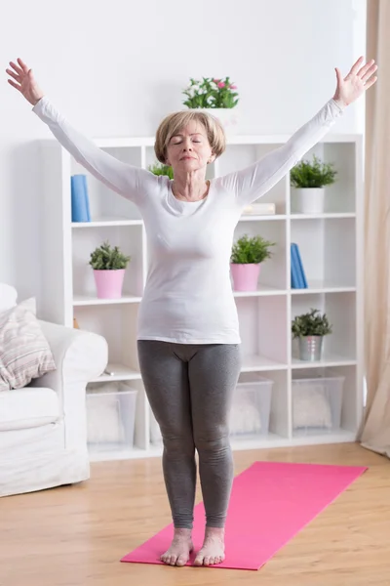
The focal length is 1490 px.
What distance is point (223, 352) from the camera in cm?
427

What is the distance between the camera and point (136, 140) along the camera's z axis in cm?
640

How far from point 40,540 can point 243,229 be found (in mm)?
2616

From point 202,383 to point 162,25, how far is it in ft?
9.57

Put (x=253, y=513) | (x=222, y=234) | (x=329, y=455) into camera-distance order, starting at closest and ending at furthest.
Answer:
(x=222, y=234) < (x=253, y=513) < (x=329, y=455)

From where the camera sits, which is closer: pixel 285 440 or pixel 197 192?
pixel 197 192

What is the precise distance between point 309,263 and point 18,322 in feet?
5.93

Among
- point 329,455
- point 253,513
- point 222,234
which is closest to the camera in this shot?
point 222,234

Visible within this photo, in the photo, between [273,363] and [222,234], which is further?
[273,363]

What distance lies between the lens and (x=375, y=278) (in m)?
6.73

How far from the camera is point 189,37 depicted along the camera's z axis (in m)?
6.86

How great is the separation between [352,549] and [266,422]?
219cm

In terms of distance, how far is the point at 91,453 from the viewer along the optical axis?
642 centimetres

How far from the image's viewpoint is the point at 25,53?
6.55m

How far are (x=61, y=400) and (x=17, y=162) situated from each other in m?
1.32

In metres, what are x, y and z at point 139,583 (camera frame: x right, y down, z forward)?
(-0.16, 0.82, 4.24)

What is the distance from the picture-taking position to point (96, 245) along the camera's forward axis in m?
6.82

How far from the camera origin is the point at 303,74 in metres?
7.09

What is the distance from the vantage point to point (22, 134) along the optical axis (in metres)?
6.60

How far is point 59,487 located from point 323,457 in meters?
1.25

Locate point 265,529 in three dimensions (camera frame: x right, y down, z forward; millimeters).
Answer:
(233, 780, 4927)

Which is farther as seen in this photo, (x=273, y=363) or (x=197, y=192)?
(x=273, y=363)

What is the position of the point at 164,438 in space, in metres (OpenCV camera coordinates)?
(-0.09, 0.43, 4.42)
